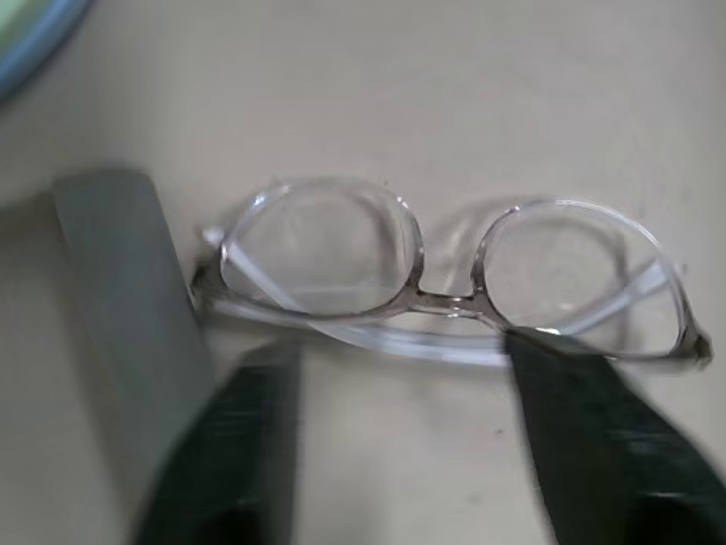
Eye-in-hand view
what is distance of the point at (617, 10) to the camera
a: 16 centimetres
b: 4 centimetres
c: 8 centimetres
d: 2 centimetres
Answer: a
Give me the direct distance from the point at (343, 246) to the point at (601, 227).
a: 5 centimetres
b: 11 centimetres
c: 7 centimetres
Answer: c
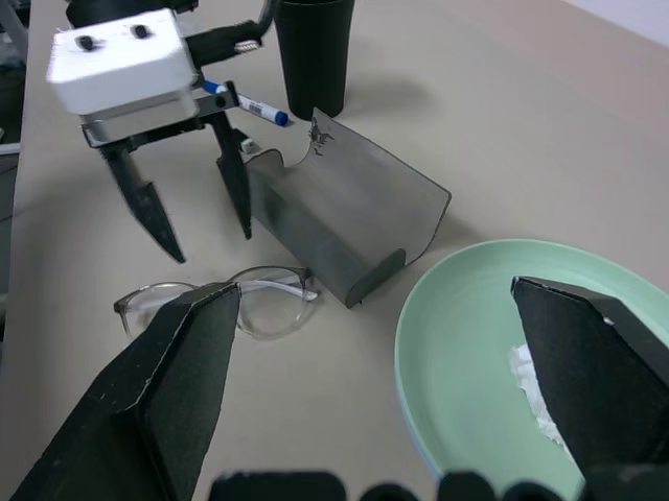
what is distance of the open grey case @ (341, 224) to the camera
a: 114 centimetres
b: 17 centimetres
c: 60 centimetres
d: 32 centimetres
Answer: d
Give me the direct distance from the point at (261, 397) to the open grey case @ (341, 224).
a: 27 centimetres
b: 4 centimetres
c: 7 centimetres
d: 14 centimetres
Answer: d
